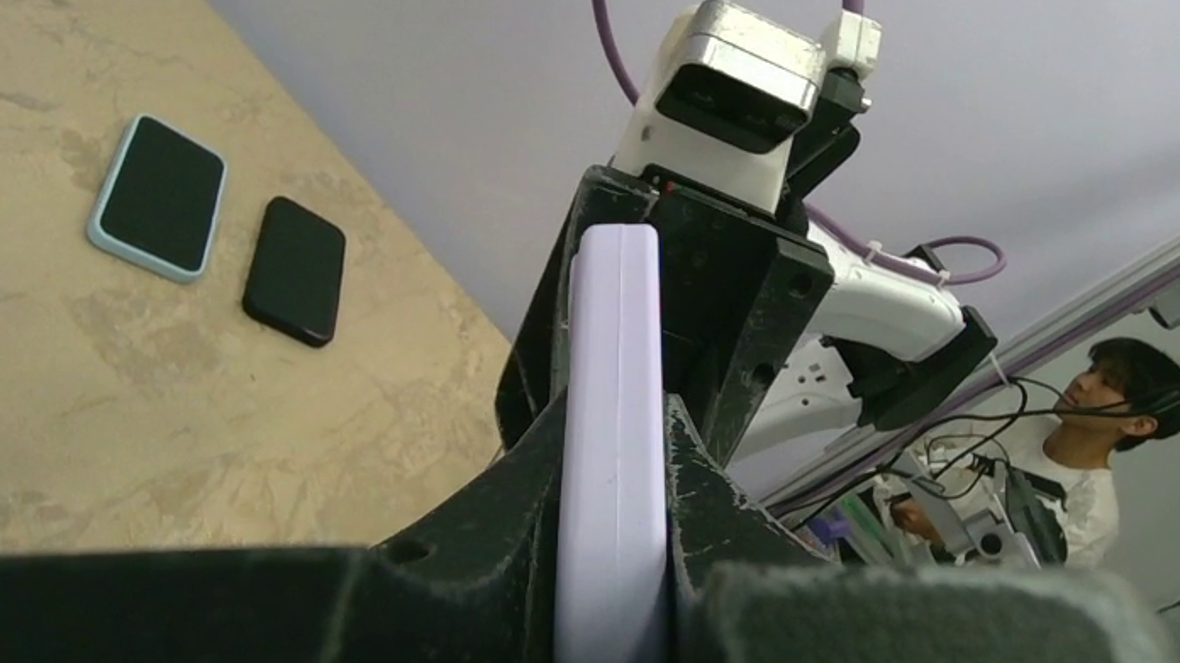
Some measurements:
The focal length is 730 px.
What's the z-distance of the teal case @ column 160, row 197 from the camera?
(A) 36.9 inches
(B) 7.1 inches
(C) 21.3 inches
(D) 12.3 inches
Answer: C
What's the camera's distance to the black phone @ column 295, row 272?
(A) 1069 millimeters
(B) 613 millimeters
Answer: B
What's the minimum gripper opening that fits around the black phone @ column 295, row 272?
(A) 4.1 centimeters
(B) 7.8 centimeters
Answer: B
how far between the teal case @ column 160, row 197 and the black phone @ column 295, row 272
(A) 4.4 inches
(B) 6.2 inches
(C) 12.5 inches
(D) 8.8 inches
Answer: A
